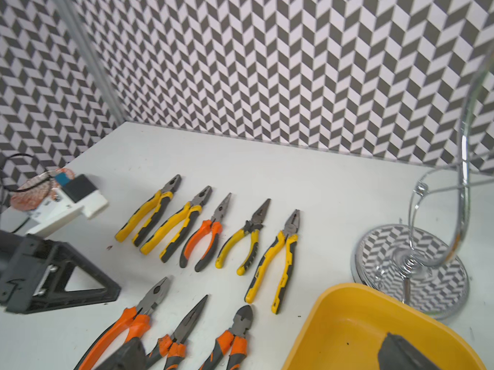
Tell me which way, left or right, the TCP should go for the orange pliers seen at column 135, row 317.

Left

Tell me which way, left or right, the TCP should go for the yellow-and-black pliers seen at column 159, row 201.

Left

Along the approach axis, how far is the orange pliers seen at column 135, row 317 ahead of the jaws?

0.175 metres

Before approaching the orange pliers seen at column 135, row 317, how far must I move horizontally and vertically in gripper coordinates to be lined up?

Left: 0.155 metres / down: 0.193 metres

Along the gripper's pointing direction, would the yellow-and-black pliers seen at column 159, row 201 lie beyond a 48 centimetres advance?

No

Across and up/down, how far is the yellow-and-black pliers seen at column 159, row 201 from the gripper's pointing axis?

Left: 0.175 metres / down: 0.121 metres

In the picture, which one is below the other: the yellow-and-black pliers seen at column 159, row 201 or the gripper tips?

The gripper tips

